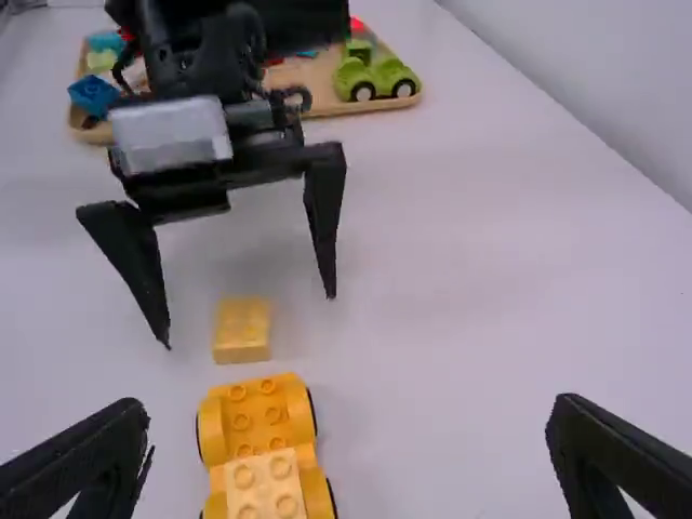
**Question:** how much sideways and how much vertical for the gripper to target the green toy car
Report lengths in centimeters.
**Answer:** 1.5 right, 5.4 up

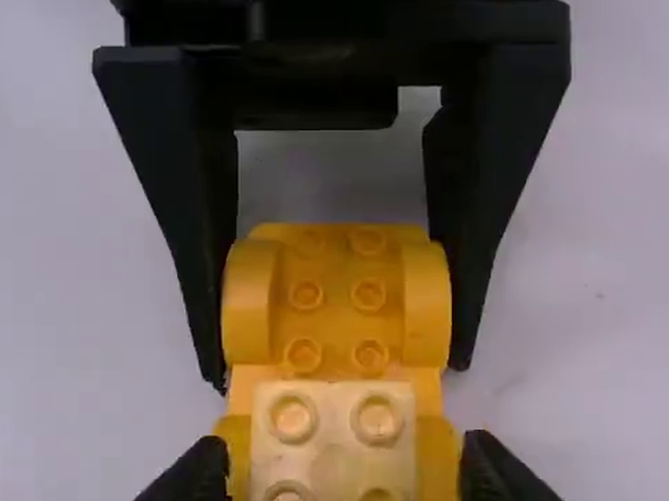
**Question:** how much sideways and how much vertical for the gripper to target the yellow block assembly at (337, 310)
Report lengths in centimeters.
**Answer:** 0.3 left, 0.4 up

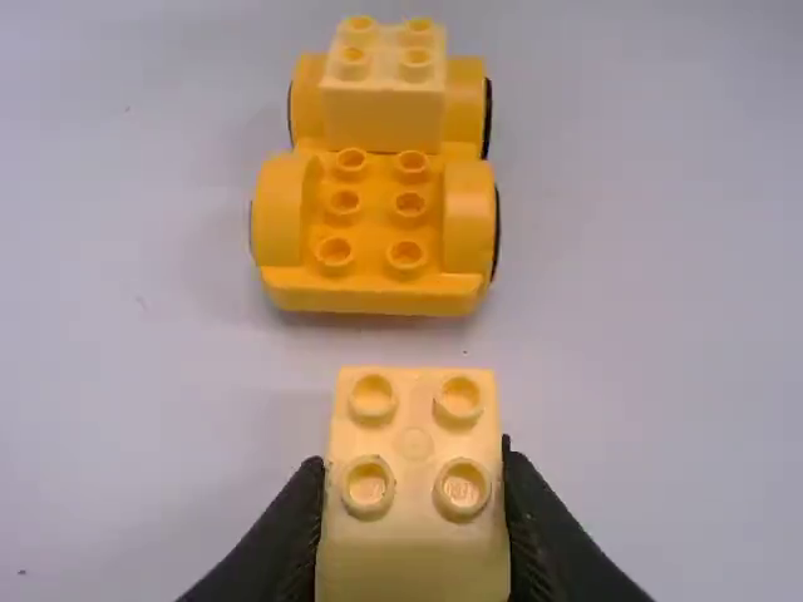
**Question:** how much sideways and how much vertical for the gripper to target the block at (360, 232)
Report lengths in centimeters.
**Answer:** 1.3 left, 3.7 up

